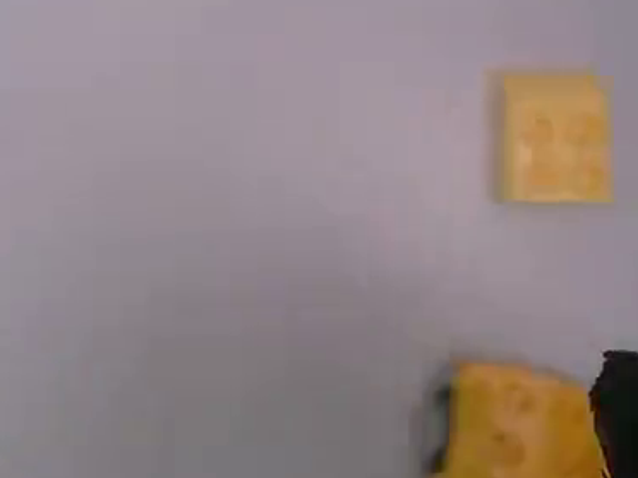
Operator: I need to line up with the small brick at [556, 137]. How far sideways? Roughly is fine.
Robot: 9 centimetres to the right.
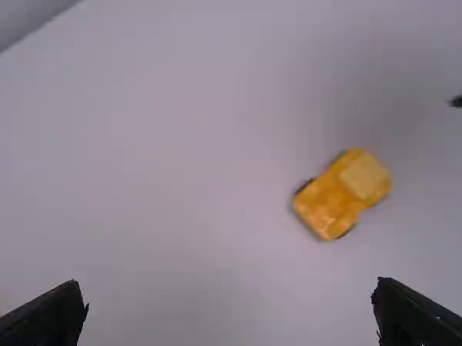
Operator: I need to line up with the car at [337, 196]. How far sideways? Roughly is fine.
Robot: 10 centimetres to the right.
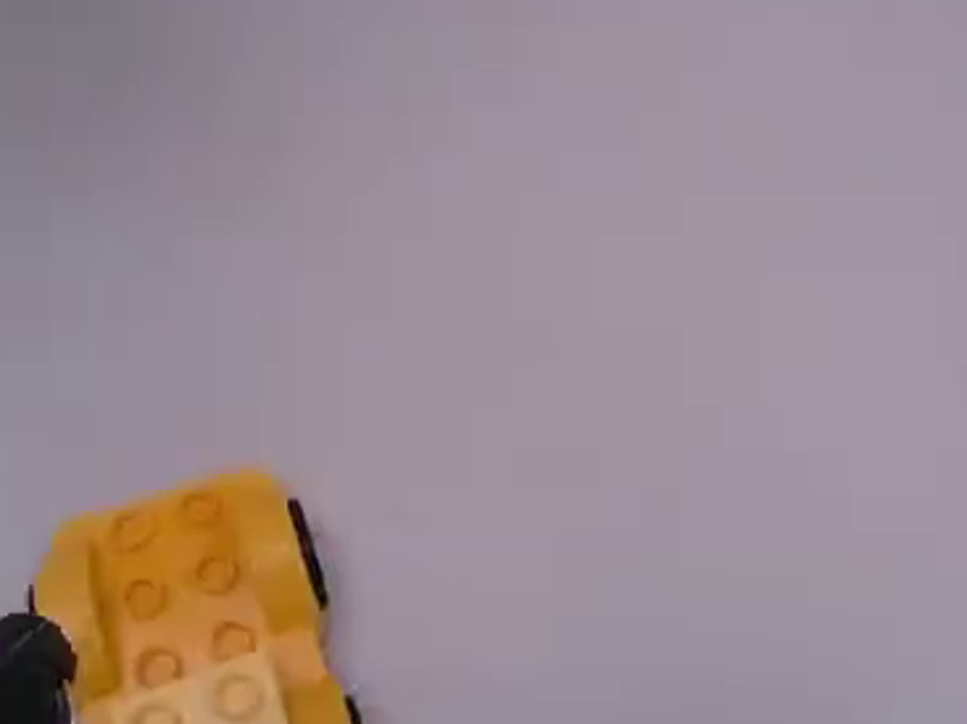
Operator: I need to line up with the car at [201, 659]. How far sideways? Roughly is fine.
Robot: 8 centimetres to the left.
